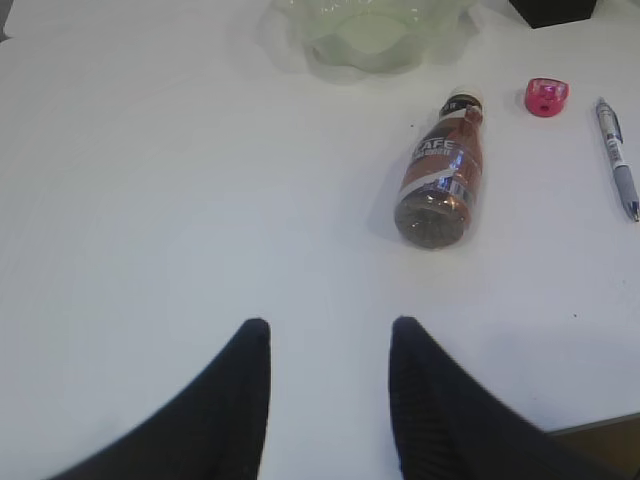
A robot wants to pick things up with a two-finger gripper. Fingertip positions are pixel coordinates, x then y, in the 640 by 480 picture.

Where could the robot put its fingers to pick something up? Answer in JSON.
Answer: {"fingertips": [[512, 95], [575, 109]]}

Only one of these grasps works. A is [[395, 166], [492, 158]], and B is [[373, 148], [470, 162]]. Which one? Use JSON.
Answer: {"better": "A", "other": "finger_hits_object"}

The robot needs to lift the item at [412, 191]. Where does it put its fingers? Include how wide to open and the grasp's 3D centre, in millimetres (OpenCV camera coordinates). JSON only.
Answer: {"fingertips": [[406, 147], [495, 164]], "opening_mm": 75, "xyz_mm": [110, -58, 420]}

